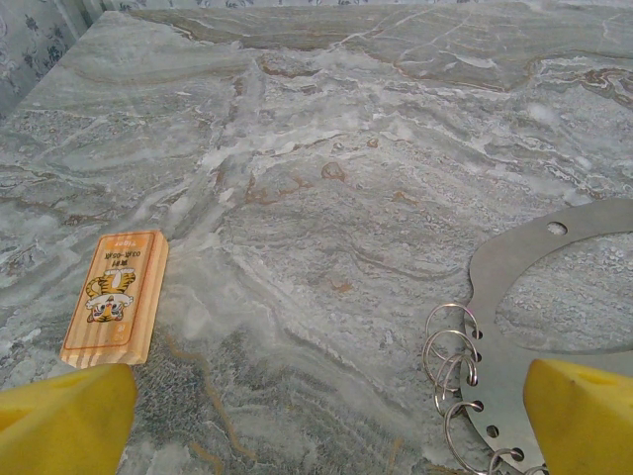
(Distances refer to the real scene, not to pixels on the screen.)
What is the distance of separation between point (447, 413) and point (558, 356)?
49mm

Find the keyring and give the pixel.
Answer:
(489, 283)

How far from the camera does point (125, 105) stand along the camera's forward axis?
0.908 ft

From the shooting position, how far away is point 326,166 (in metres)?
0.226

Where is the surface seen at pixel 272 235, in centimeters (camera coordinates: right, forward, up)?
(-2.5, 19.7, 0.2)

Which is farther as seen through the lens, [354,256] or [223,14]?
[223,14]

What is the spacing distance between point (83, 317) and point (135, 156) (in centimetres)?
11.8

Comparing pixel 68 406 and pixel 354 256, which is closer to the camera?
pixel 68 406

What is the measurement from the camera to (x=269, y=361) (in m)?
0.158

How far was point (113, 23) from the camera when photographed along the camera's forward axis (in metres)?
0.363

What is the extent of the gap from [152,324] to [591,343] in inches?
7.24

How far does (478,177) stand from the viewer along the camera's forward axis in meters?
0.214

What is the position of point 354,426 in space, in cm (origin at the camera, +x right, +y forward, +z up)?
(1.2, 14.1, -6.9)

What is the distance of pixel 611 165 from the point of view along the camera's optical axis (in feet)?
0.702

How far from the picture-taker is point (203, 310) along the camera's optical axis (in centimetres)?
17.3

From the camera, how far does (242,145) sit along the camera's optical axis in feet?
0.791

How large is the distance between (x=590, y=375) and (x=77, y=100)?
1.110 ft

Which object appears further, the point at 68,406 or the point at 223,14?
the point at 223,14

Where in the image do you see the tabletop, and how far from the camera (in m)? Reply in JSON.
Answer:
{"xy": [297, 198], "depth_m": 0.212}
